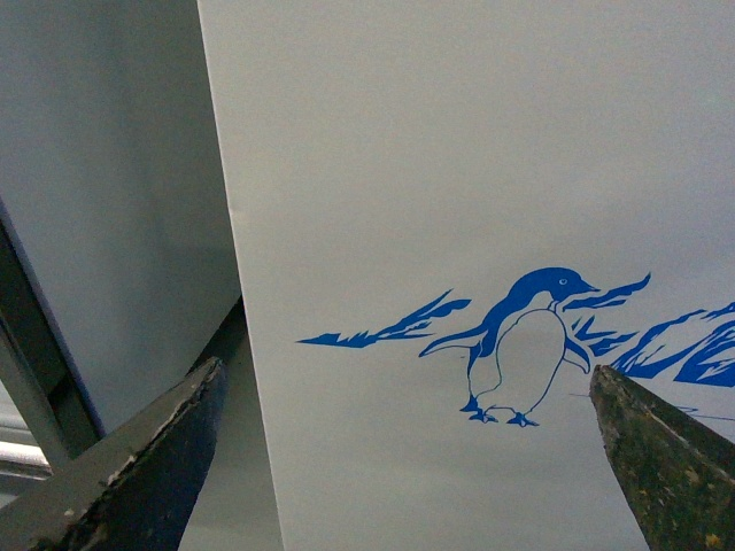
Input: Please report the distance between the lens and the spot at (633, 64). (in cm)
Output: I'd estimate 19.5 cm.
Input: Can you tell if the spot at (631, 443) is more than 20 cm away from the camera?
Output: No.
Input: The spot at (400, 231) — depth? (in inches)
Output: 10.0 in, roughly.
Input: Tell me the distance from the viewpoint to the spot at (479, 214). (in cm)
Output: Depth: 24.1 cm.
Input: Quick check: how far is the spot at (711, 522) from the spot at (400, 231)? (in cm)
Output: Close to 19.9 cm.
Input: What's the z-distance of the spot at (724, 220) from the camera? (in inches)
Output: 8.9 in from the camera.
